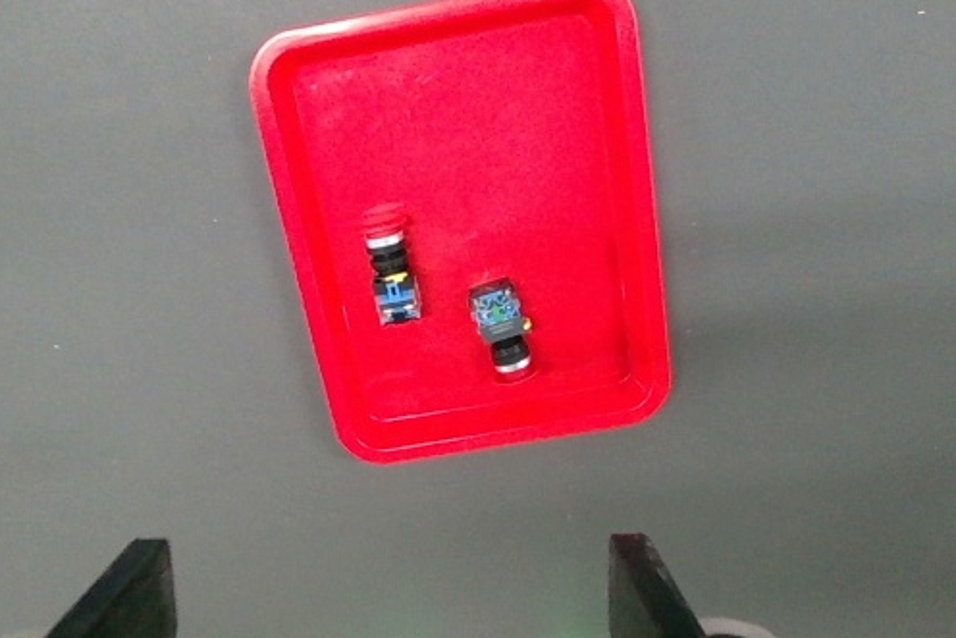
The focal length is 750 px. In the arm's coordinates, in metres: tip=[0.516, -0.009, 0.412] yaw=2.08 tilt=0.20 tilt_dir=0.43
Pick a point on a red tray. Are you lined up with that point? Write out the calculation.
Red tray: pixel (475, 122)
Where the gripper would land: (435, 229)
Error right in the image ≈ 0.031 m
Error up in the image ≈ 0.080 m
Image right, in the arm's axes = (cos(yaw), sin(yaw)) = (cos(2.08), sin(2.08)) = (-0.487, 0.873)
Image up, in the arm's axes = (-sin(yaw), cos(yaw)) = (-0.873, -0.487)
Move = error right * image right + error up * image up = 0.031 * (-0.487, 0.873) + 0.080 * (-0.873, -0.487) = (-0.085, -0.012) m
New position = tip + move = (0.516, -0.009) + (-0.085, -0.012) = (0.431, -0.021) m
Distance to move = sqrt((-0.085)^2 + (-0.012)^2) = 0.086 m
Lined up (within 0.02 m)? 0.086 >= 0.02, so no
